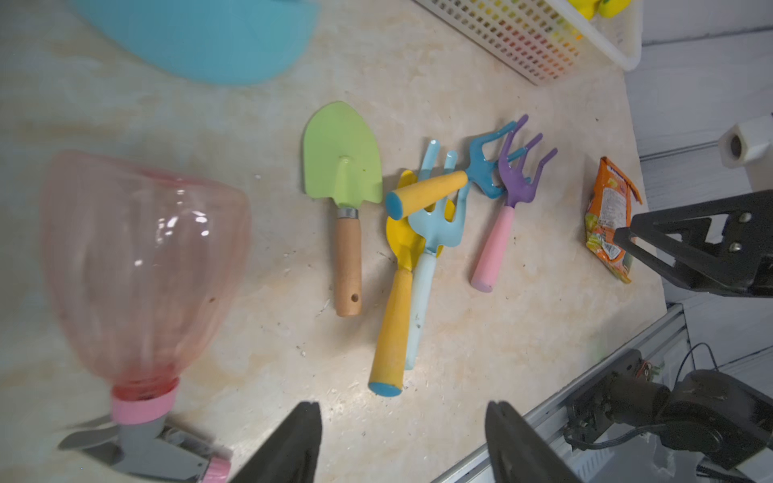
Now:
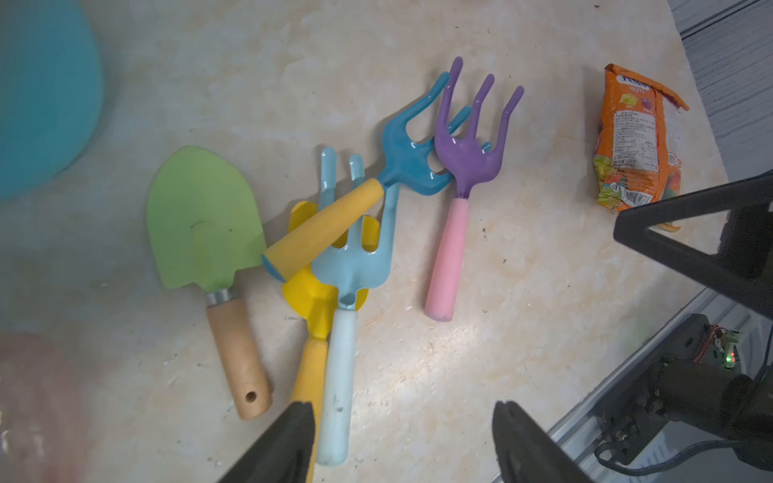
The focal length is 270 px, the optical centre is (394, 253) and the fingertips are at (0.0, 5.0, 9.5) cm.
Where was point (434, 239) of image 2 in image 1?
[483, 231]
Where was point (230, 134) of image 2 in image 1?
[370, 105]
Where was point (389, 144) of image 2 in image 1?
[472, 153]
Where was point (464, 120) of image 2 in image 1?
[519, 156]
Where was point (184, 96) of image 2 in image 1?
[347, 68]
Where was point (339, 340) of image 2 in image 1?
[423, 275]
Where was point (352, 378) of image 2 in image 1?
[428, 306]
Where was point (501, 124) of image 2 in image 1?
[537, 169]
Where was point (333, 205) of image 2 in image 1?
[435, 178]
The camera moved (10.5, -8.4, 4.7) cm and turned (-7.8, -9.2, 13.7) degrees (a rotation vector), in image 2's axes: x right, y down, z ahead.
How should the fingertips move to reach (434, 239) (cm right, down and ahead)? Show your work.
In image 1: (483, 231)
Lens distortion: small
With the camera's turn undone = (483, 231) rotated by (7.8, 9.2, -13.7) degrees = (524, 163)
Parallax in x = 524 - 434 = 90 px
Pixels from centre = 524 - 394 = 130 px
Depth = (focal length * move right - pixels from centre * move ahead) / parallax = (270 * 10.5 - 130 * 4.7) / 90 = (2835 - 611) / 90 = 2224 / 90 = 24.7 cm
Right of the camera = (x - centre x) * depth / focal length = (434 - 394) * 24.7 / 270 = 3.7 cm
Down from the camera = (y - centre y) * depth / focal length = (239 - 253) * 24.7 / 270 = -1.3 cm
From the fingertips = (right, down, depth) - fingertips = (3.7, -1.3, 24.7) - (0.0, 5.0, 9.5) = (3.7, -6.3, 15.2) cm
Would the fingertips close on that exact spot? no
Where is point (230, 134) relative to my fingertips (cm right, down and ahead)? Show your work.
In image 1: (370, 105)
Lens distortion: small
With the camera's turn undone = (370, 105) rotated by (7.8, 9.2, -13.7) degrees = (371, 61)
Parallax in x = 371 - 230 = 141 px
Pixels from centre = 371 - 394 = -23 px
Depth = (focal length * move right - pixels from centre * move ahead) / parallax = (270 * 10.5 - (-23) * 4.7) / 141 = (2835 - (-108.1)) / 141 = 2943.1 / 141 = 20.9 cm
Right of the camera ≈ -12.7 cm
Down from the camera ≈ -8.7 cm
From the fingertips = (right, down, depth) - fingertips = (-12.7, -8.7, 20.9) - (0.0, 5.0, 9.5) = (-12.7, -13.7, 11.4) cm
Would the fingertips close on that exact spot? no
